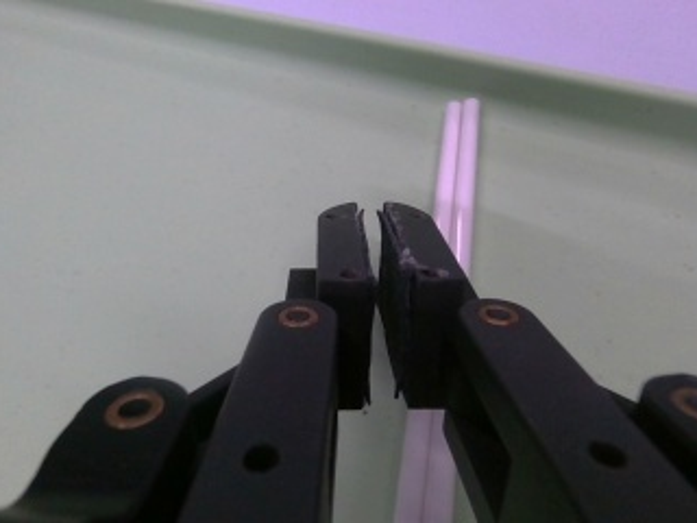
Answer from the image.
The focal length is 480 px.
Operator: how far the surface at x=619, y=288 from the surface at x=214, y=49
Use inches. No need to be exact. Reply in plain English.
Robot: Roughly 5 inches.
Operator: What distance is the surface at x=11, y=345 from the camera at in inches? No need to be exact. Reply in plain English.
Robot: 5 inches from the camera.
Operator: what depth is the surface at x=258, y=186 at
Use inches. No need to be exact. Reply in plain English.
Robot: 5 inches, roughly.
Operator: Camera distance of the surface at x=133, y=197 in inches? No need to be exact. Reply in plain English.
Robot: Somewhere near 6 inches.
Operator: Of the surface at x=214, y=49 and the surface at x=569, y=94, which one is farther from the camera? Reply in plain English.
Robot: The surface at x=214, y=49 is more distant.
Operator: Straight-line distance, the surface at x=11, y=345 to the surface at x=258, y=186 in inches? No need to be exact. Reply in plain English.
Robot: 3 inches or so.
